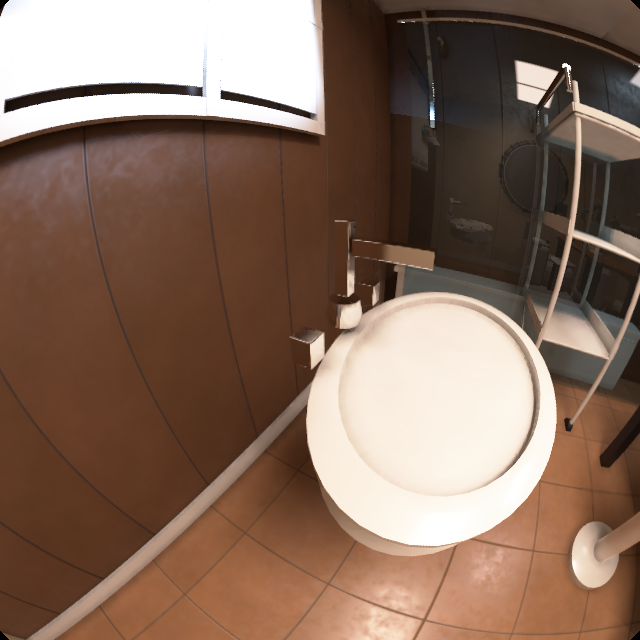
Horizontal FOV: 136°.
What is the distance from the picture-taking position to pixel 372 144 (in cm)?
130.5

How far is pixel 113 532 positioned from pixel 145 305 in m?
0.714

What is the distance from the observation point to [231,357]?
814mm

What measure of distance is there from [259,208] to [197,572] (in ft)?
4.093

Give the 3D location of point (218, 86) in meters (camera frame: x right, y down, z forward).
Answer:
(-0.243, -0.560, 0.439)

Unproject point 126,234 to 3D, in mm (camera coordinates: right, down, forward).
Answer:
(-402, -177, 438)

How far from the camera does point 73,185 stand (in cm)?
30.2

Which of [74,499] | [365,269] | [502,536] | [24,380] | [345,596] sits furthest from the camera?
[365,269]

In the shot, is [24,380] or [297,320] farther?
[297,320]

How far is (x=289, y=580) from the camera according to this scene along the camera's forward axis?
0.581 metres

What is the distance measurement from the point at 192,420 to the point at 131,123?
79.6cm

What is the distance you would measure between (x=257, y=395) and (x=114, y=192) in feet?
2.698

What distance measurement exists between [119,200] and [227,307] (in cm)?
43.0

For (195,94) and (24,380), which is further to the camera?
(195,94)

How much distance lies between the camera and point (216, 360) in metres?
0.759

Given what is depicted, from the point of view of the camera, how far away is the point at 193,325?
2.161ft

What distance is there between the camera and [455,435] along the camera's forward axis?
31.3cm

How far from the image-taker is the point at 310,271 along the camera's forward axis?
1093mm

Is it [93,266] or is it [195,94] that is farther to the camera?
[195,94]

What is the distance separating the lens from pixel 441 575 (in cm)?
54.4

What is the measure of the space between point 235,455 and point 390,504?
882 mm

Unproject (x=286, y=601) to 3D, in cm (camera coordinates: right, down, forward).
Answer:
(-10.6, 89.2, 51.0)

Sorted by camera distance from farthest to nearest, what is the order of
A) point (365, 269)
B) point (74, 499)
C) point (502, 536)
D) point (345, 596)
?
point (365, 269) → point (502, 536) → point (345, 596) → point (74, 499)
